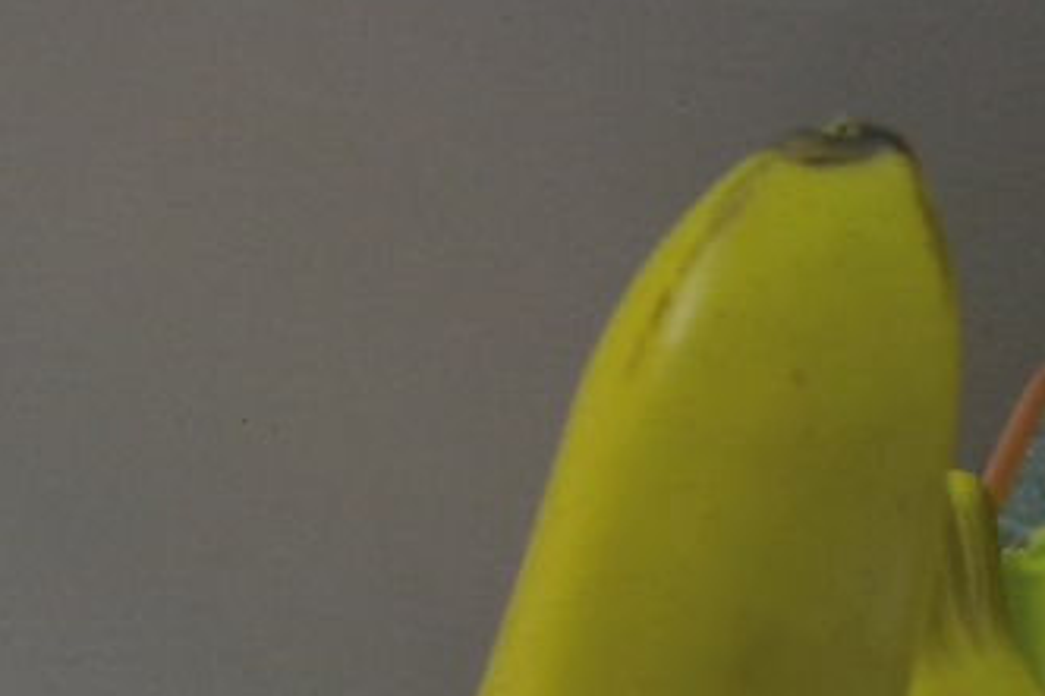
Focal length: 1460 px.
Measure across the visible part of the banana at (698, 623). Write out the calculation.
True size ≈ 3.7 cm
Opposite edges: (514, 589), (906, 663)
Size in the image = √((906 - 514)² + (663 - 589)²) = 399 px
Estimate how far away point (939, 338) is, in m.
0.14
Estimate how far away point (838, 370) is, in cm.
13.4
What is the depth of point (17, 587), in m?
0.40
